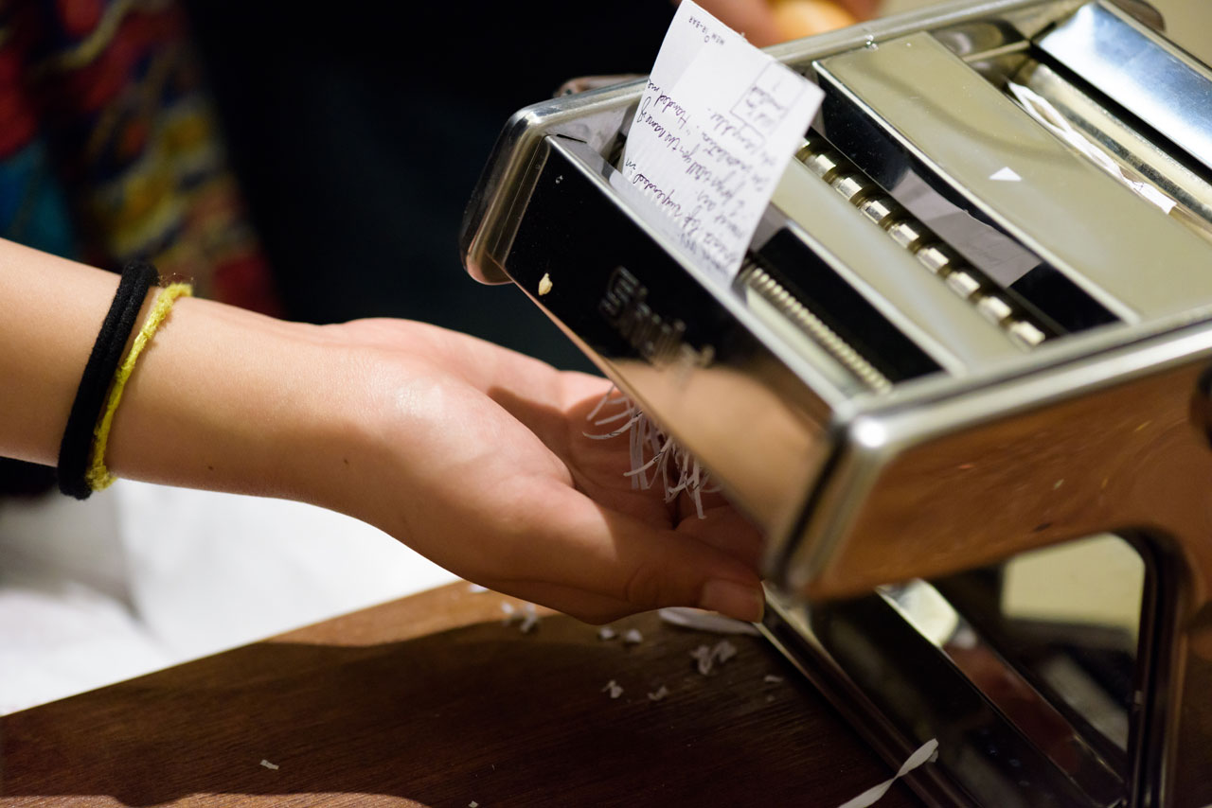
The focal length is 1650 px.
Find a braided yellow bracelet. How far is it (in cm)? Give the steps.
Location: (119, 383)
Edge pixels: (87, 483), (169, 284)
Size in pixels = √((169 − 87)² + (483 − 284)²) = 215 px
Physical size ≈ 5.2 cm
Distance from the camera = focal length × physical size ÷ size in pixels = 1650 × 5.2 ÷ 215 = 39.9 cm
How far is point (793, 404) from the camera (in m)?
0.31
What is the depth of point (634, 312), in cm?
33.2
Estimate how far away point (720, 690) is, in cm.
40.2
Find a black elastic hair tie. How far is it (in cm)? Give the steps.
Location: (102, 377)
Edge pixels: (63, 491), (141, 260)
Size in pixels = √((141 − 63)² + (491 − 260)²) = 244 px
Physical size ≈ 5.8 cm
Distance from the camera = focal length × physical size ÷ size in pixels = 1650 × 5.8 ÷ 244 = 39.2 cm
